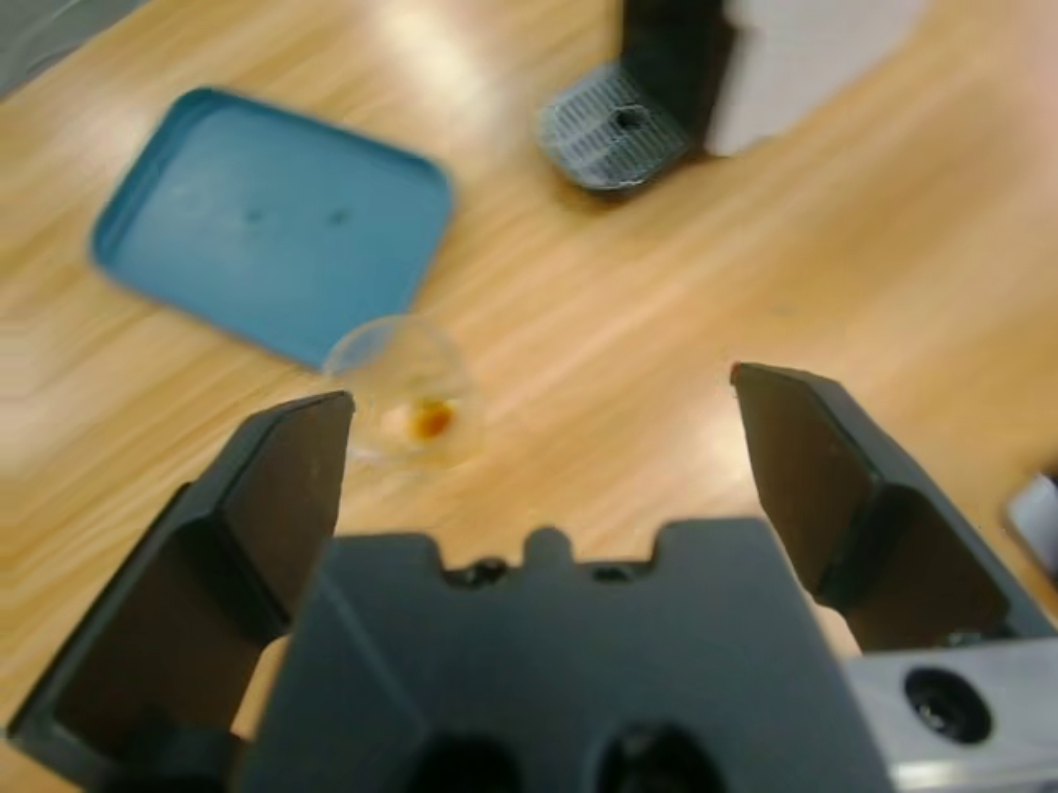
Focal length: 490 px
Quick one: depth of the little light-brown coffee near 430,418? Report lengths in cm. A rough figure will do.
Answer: 32
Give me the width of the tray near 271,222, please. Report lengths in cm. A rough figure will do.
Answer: 17
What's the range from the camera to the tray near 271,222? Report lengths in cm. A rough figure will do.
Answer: 35
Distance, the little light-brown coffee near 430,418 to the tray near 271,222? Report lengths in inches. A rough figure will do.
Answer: 7
